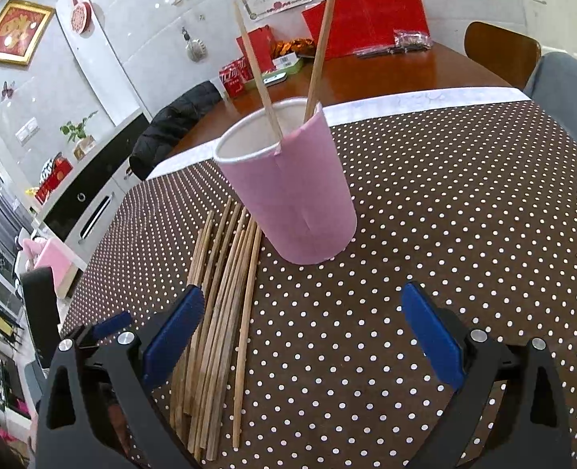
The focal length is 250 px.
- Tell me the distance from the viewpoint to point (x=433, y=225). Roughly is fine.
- 18 cm
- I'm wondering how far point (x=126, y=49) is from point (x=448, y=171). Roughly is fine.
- 159 cm
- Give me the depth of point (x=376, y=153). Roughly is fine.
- 26 cm
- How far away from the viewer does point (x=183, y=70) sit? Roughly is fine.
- 98 cm
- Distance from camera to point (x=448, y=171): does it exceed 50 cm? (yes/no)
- no
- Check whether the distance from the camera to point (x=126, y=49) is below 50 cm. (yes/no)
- no
